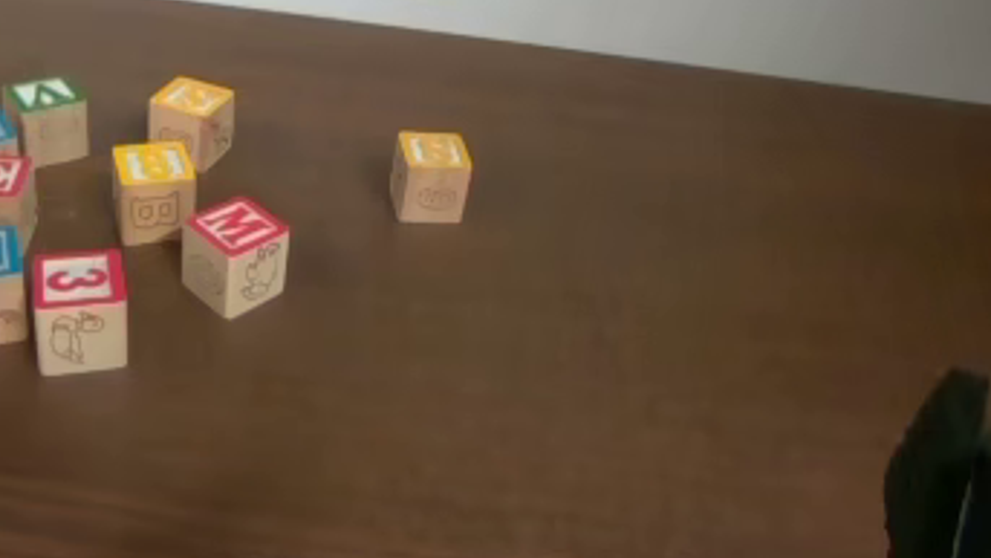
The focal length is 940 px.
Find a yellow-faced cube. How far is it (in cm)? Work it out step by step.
Position in the image: (154, 174)
Edge pixels: (154, 143), (154, 241)
Size in pixels = 241 − 143 = 98 px
Real size ≈ 4.1 cm
Distance = focal length × real size / size in pixels = 940 × 4.1 / 98 = 39.3 cm
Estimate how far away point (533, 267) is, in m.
0.415
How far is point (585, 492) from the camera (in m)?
0.311
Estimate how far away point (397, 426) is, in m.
0.326
